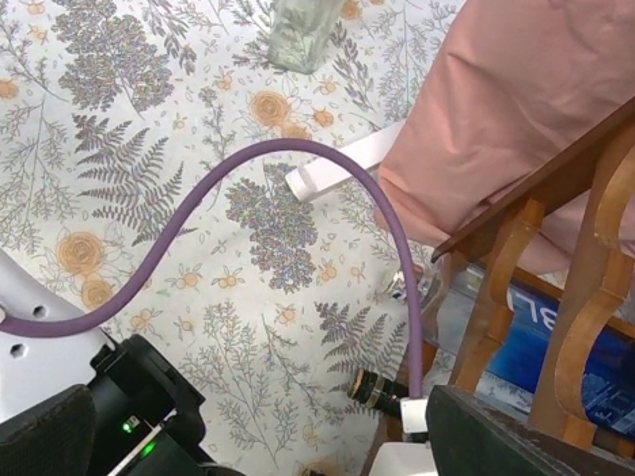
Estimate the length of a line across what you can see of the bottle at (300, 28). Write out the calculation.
Real span ≈ 6.0 cm
Opposite edges: (273, 25), (329, 33)
Span in the image = √((329 - 273)² + (33 - 25)²) = 57 px
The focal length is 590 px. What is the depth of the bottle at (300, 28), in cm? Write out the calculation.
Depth = focal length × real span / span in the image = 590 × 6.0 / 57 = 62.1 cm
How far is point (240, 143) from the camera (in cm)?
57.3
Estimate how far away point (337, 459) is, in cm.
51.7
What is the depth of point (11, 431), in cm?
10.7
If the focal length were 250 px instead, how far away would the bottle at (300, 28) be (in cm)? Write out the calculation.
Depth = focal length × real span / span in the image = 250 × 6.0 / 57 = 26.3 cm
